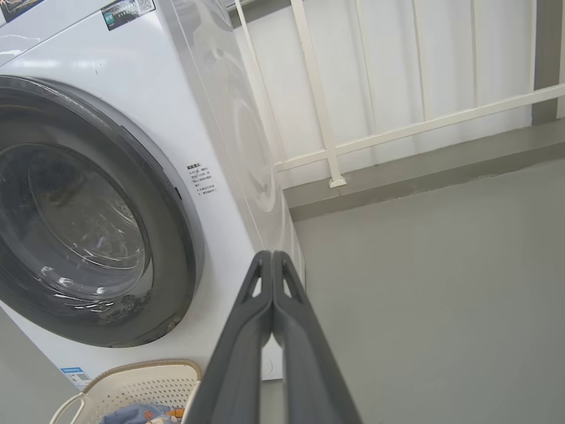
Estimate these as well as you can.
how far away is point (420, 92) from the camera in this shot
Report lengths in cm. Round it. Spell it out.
one hundred eight centimetres
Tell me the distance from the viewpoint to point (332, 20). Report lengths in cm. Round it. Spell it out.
one hundred centimetres
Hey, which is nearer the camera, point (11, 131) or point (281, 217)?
point (11, 131)
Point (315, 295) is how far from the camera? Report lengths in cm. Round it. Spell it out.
seventy-nine centimetres
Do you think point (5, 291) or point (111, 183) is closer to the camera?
point (111, 183)
